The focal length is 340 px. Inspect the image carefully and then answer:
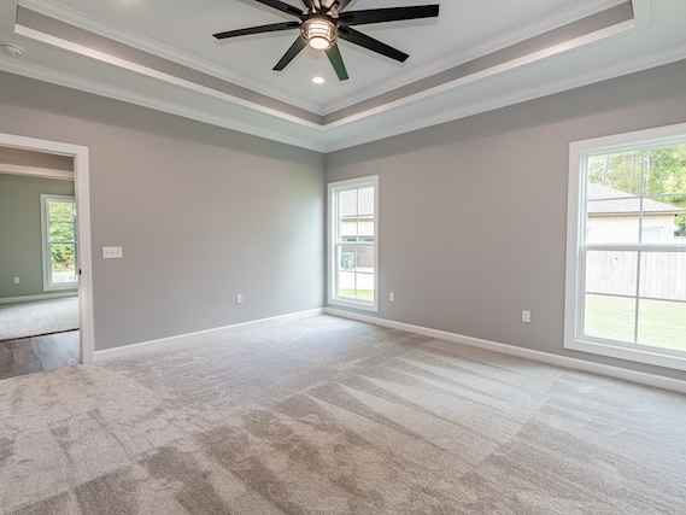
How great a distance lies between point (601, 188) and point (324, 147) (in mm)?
3896

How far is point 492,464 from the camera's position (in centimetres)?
190

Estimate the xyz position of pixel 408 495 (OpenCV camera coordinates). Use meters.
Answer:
(0.33, 1.19, 1.68)

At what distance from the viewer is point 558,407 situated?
8.38ft

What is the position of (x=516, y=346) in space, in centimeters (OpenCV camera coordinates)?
(192, 99, 369)

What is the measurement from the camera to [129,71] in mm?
3197

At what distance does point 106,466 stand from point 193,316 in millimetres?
2516

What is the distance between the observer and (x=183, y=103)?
3.94 metres

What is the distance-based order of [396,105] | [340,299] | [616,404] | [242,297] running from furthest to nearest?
[340,299]
[242,297]
[396,105]
[616,404]

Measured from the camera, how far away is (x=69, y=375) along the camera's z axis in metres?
3.20

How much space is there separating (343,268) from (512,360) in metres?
2.99

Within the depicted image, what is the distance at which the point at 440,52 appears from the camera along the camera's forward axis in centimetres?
335

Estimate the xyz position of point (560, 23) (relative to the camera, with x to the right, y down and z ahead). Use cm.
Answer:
(180, -194, 276)

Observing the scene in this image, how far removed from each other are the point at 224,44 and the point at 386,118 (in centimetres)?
208

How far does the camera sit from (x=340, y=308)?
568 cm

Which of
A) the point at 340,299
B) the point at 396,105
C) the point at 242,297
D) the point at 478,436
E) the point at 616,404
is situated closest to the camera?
the point at 478,436

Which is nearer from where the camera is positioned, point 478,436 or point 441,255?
point 478,436

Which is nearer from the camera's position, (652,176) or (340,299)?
(652,176)

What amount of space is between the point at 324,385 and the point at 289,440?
2.74ft

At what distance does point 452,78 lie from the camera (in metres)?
3.46

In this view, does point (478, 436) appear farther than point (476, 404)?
No

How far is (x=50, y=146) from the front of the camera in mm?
3288

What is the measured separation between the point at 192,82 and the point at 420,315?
3.86 m
